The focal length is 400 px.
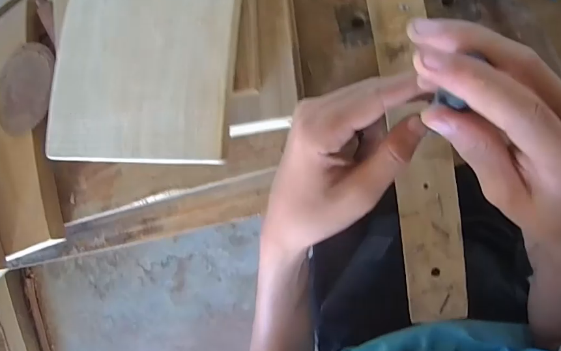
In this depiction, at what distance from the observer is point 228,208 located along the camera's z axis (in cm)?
32.7

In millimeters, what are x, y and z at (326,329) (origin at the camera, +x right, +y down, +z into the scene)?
(43, 154, 381)

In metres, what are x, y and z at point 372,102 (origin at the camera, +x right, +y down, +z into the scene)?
(0.045, -0.036, 0.191)

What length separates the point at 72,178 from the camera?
347mm

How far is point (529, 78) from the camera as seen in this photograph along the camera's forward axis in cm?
12.0

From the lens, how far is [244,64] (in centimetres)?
25.4

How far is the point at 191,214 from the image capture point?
0.34 m

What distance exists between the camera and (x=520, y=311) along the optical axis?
0.979ft

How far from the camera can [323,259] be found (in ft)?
1.51

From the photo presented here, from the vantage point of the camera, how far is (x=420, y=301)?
25.5cm

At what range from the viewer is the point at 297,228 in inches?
8.80

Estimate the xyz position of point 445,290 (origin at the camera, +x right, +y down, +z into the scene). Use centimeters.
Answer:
(11.1, 7.9, 25.0)
